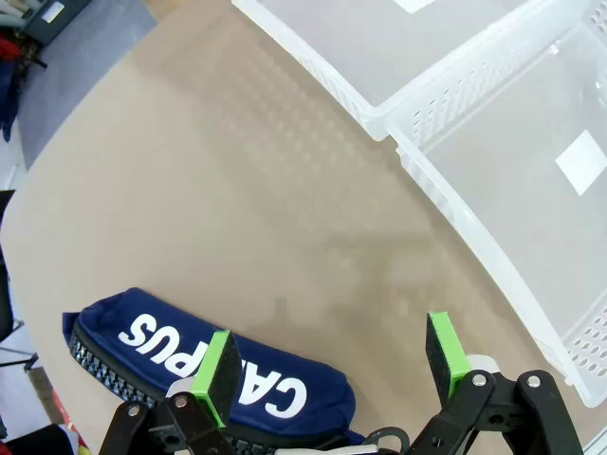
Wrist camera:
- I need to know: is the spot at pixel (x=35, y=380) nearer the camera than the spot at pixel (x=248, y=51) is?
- No.
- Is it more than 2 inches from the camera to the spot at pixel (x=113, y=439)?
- Yes.
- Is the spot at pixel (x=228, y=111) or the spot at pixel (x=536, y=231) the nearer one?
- The spot at pixel (x=536, y=231).
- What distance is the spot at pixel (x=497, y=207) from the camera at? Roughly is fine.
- Roughly 9 inches.
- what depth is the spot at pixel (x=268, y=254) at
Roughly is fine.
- Roughly 10 inches.
